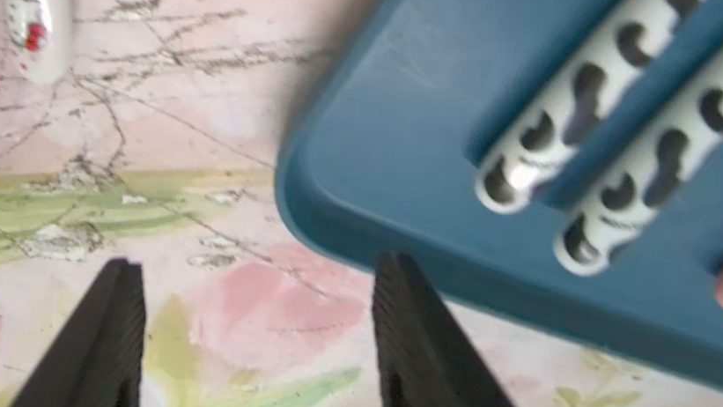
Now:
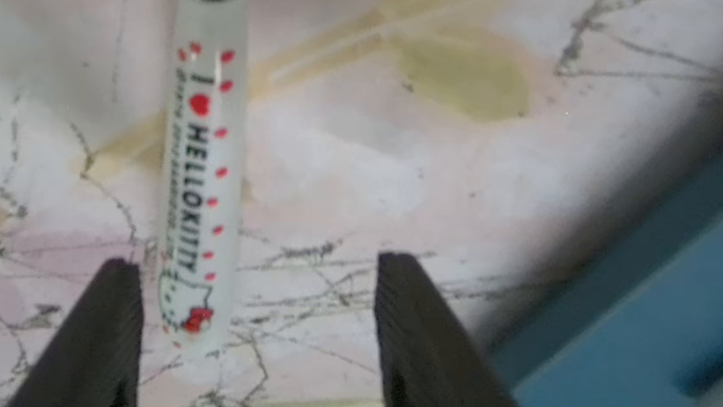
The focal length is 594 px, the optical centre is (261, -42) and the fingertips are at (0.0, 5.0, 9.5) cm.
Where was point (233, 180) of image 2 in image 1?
out of view
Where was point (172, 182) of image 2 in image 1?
out of view
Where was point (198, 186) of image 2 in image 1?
out of view
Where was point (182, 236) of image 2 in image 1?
out of view
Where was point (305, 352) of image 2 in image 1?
[152, 115]
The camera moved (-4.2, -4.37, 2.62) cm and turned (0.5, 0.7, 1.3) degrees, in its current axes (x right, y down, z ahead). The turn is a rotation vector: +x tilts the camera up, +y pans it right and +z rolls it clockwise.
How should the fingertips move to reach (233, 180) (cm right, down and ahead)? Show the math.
Match in image 1: out of view, so can't triangulate
Depth by eye ≈ 9.6 cm
Right of the camera ≈ -0.5 cm
Down from the camera ≈ 3.4 cm
Offset = (right, down, depth) - fingertips = (-0.5, 3.4, 9.6) - (0.0, 5.0, 9.5) = (-0.5, -1.6, 0.1) cm
Would the fingertips close on that exact spot? maybe
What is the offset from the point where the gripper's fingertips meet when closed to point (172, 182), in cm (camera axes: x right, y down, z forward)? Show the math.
Match in image 1: out of view, so can't triangulate
Depth by eye ≈ 9.7 cm
Right of the camera ≈ -1.5 cm
Down from the camera ≈ 3.4 cm
Offset = (right, down, depth) - fingertips = (-1.5, 3.4, 9.7) - (0.0, 5.0, 9.5) = (-1.5, -1.6, 0.2) cm
Would the fingertips close on that exact spot? maybe
